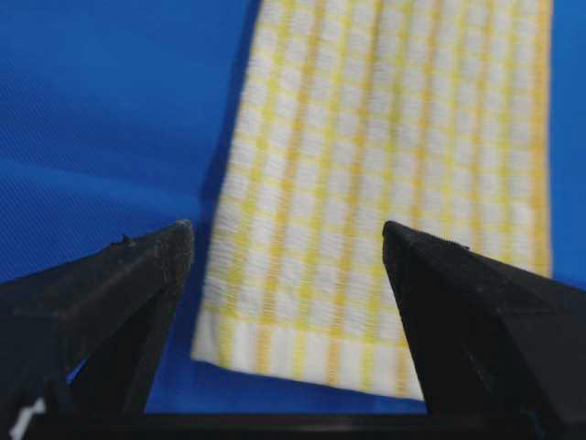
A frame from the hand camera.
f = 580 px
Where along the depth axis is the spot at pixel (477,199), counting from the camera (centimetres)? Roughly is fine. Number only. 25
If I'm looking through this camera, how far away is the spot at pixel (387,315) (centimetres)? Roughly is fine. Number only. 22
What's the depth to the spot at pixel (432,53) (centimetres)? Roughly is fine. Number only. 26
